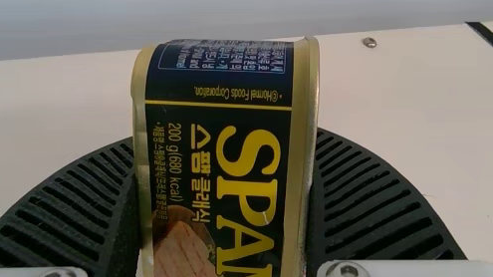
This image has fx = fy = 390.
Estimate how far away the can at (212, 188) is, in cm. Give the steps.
Physical size: about 4.6 cm
Edge pixels: (138, 188), (309, 188)
Size in the image = 309 - 138 = 171 px
Depth = focal length * physical size / size in the image = 390 * 4.6 / 171 = 10.5 cm
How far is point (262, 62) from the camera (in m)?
0.099
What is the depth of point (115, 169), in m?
0.108
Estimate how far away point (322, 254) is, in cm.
8.1
